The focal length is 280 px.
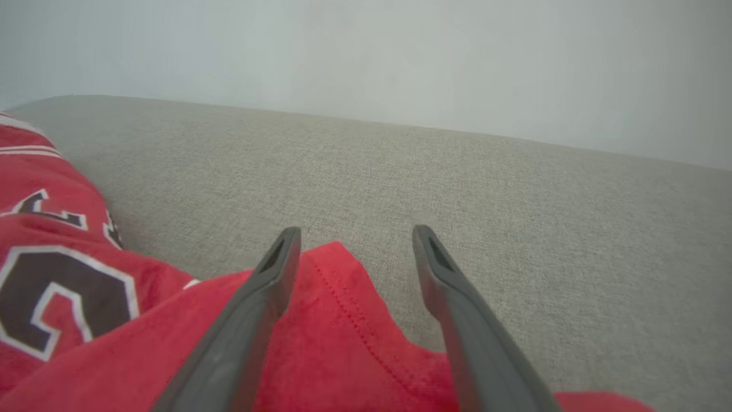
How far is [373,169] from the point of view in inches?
8.71

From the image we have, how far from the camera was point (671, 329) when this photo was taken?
0.404ft

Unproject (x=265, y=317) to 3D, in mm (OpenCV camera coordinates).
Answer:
(-28, 26, 79)

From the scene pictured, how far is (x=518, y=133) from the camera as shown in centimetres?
42.2

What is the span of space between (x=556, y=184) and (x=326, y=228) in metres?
0.177

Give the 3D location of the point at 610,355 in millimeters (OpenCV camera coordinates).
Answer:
(105, 55, 115)

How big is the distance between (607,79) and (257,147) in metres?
0.439

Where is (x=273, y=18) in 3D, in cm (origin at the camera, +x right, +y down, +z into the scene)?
(-13.9, -31.3, 41.3)

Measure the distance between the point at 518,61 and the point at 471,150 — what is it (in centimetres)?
21.8

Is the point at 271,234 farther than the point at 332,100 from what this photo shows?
No

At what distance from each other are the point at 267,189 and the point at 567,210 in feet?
0.676

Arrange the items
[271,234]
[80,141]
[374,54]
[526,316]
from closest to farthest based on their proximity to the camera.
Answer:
[526,316] → [271,234] → [80,141] → [374,54]

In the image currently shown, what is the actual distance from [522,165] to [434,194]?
9.6 cm

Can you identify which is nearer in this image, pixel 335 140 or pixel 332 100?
pixel 335 140

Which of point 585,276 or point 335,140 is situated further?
point 335,140

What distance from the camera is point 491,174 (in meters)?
0.218

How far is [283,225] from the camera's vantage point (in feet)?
0.567

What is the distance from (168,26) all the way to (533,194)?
61.5 centimetres

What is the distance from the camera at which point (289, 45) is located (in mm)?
433

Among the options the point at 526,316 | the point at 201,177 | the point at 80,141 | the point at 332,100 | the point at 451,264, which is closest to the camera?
the point at 451,264

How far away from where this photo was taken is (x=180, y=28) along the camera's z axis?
45.7cm

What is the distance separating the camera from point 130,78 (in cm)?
54.7

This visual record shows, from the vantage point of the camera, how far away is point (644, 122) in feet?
1.200
